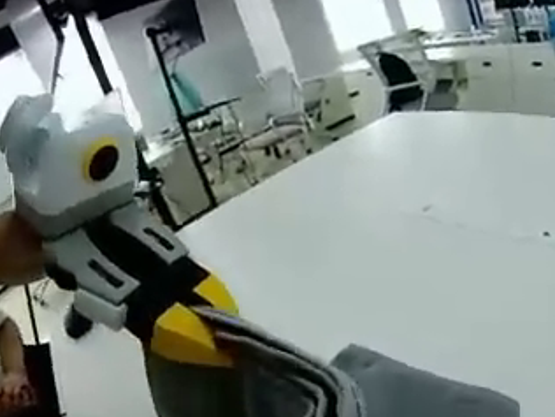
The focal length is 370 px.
[INFO] the spot at pixel x=81, y=117 range from camera (centimeters): 20
[INFO] farther from lens, the spot at pixel x=309, y=298 or the spot at pixel x=216, y=282: spot at pixel x=309, y=298
[INFO] the spot at pixel x=7, y=359/the spot at pixel x=264, y=78 closer to camera: spot at pixel x=7, y=359
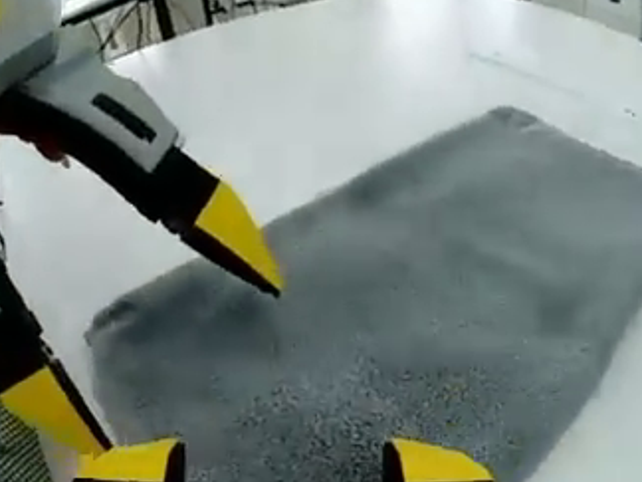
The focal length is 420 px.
[INFO] the spot at pixel x=127, y=437 range from camera (centimeters): 15
[INFO] farther from lens, the spot at pixel x=524, y=223 or the spot at pixel x=357, y=417: spot at pixel x=524, y=223
[INFO] the spot at pixel x=458, y=371/the spot at pixel x=559, y=16 closer to camera: spot at pixel x=458, y=371
